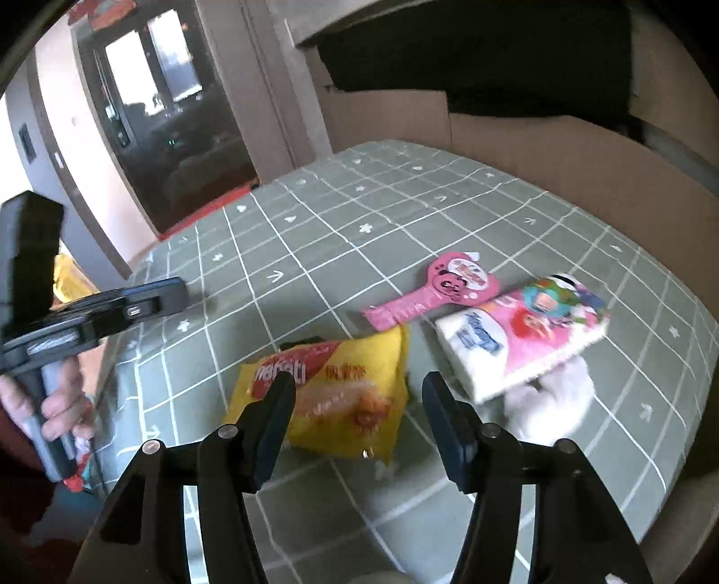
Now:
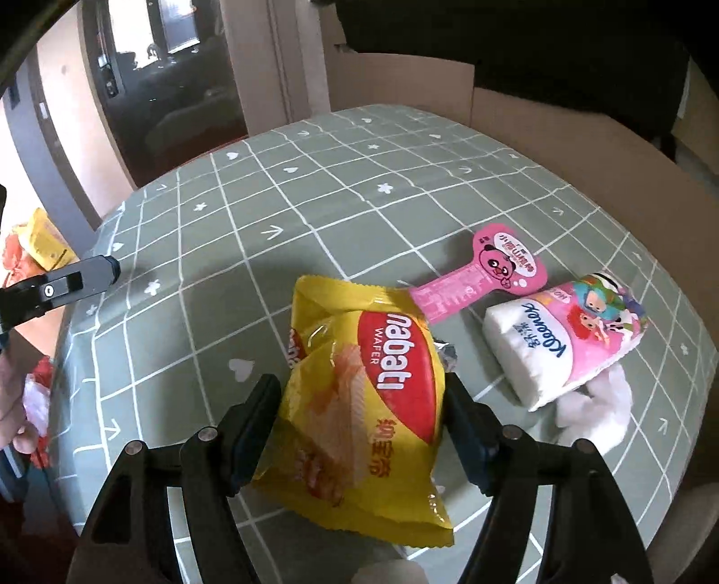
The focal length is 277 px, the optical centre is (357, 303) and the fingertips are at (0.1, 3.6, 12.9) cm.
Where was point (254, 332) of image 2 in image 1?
[263, 354]
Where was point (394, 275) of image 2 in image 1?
[368, 302]
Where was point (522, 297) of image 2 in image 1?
[470, 307]
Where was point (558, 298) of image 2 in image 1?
[503, 305]
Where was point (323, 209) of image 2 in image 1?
[315, 252]
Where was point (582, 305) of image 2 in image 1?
[529, 307]
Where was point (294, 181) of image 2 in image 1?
[293, 230]
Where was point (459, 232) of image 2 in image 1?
[426, 258]
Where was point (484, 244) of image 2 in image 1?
[439, 270]
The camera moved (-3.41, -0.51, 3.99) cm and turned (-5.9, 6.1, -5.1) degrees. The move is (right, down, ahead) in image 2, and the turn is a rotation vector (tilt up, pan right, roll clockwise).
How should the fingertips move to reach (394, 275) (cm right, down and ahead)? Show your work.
In image 1: (368, 302)
Lens distortion: small
Corrected for the turn = (368, 302) rotated by (5.9, -6.1, 5.1) degrees = (340, 273)
Parallax in x = 340 - 394 = -54 px
Pixels from centre = 340 - 357 = -17 px
Depth = (focal length · move right - pixels from centre · move ahead) / parallax = (277 · (-3.41) - (-17) · 3.99) / (-54) = (-944.57 - (-67.83)) / (-54) = -876.74 / (-54) = 16.2 cm
Right of the camera = (x - centre x) · depth / focal length = (394 - 357) · 16.2 / 277 = 2.2 cm
Down from the camera = (y - centre y) · depth / focal length = (275 - 303) · 16.2 / 277 = -1.6 cm
Offset = (right, down, depth) - fingertips = (2.2, -1.6, 16.2) - (0.1, 3.6, 12.9) = (2.1, -5.2, 3.3) cm
Between the fingers? no
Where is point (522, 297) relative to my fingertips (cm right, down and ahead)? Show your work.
In image 1: (470, 307)
Lens distortion: too large to triangulate
Estimated depth ≈ 13.1 cm
Right of the camera ≈ 8.9 cm
Down from the camera ≈ -0.4 cm
Offset = (right, down, depth) - fingertips = (8.9, -0.4, 13.1) - (0.1, 3.6, 12.9) = (8.8, -4.0, 0.2) cm
Between the fingers? no
